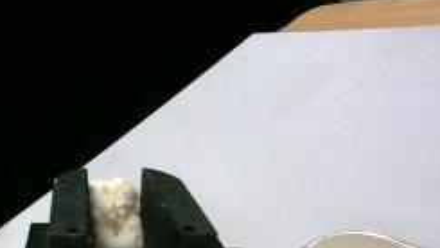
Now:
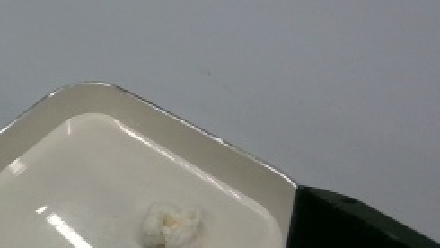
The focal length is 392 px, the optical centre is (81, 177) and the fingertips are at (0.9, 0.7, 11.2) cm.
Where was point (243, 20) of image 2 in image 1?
out of view
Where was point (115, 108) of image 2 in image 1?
out of view
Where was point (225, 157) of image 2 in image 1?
out of view
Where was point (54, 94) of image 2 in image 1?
[314, 244]
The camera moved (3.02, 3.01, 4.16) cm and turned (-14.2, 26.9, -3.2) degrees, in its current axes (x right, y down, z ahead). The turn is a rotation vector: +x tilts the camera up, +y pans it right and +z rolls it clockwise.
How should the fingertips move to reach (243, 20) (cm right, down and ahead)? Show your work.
In image 1: out of view, so can't triangulate
Depth ≈ 25.4 cm
Right of the camera = (x − centre x) × depth ÷ focal length = (243 − 81) × 25.4 ÷ 392 = 10.5 cm
Down from the camera = (y − centre y) × depth ÷ focal length = (20 − 177) × 25.4 ÷ 392 = -10.2 cm
From the fingertips = (right, down, depth) − fingertips = (10.5, -10.2, 25.4) − (0.9, 0.7, 11.2) = (9.6, -10.9, 14.2) cm
Between the fingers? no
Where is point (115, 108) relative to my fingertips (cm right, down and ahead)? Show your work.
In image 1: out of view, so can't triangulate
Depth ≈ 21.6 cm
Right of the camera = (x − centre x) × depth ÷ focal length = (115 − 81) × 21.6 ÷ 392 = 1.9 cm
Down from the camera = (y − centre y) × depth ÷ focal length = (108 − 177) × 21.6 ÷ 392 = -3.8 cm
From the fingertips = (right, down, depth) − fingertips = (1.9, -3.8, 21.6) − (0.9, 0.7, 11.2) = (1.0, -4.5, 10.4) cm
Between the fingers? no
